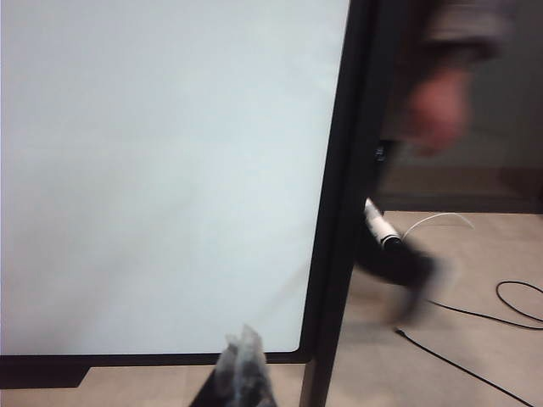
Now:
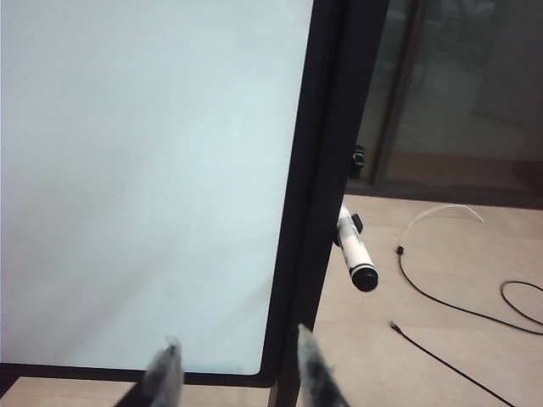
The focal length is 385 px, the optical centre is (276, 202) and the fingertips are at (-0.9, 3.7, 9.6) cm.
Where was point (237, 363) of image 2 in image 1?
[276, 343]
